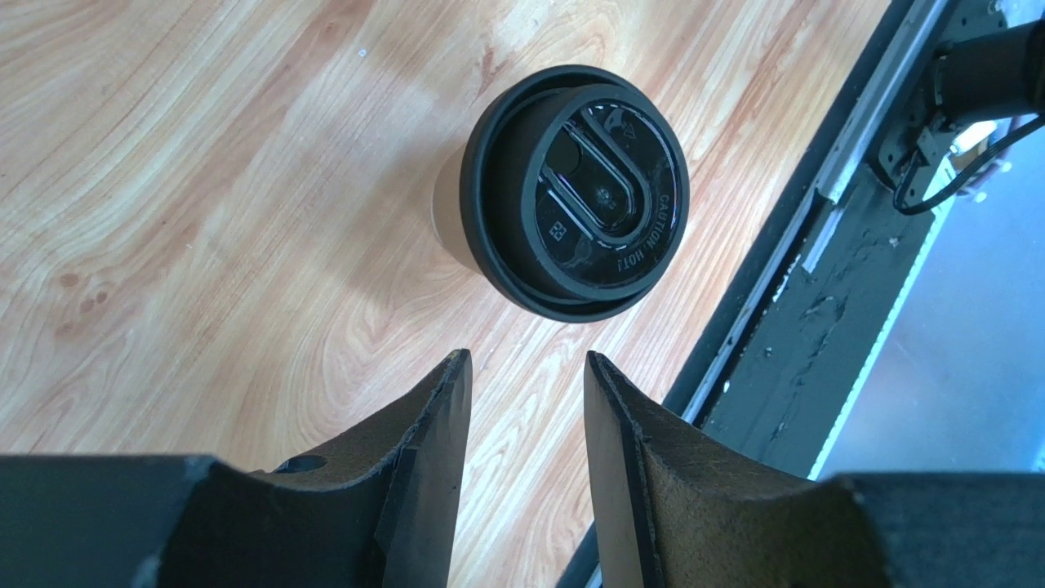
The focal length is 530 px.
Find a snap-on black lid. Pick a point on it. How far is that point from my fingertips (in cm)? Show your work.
Where the fingertips would meet: pixel (527, 367), depth ≈ 14.9 cm
Snap-on black lid: pixel (575, 178), depth ≈ 16.6 cm
Forward = object depth − fingertip depth = 16.6 − 14.9 = 1.7 cm
Right of the fingertips ≈ 1.5 cm
Down from the fingertips ≈ -5.7 cm
Total distance = √(forward² + right² + down²) = √(1.7² + 1.5² + (-5.7)²) = 6.1 cm
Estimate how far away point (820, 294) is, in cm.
38.7
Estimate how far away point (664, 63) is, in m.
0.307
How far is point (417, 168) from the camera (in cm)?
25.0
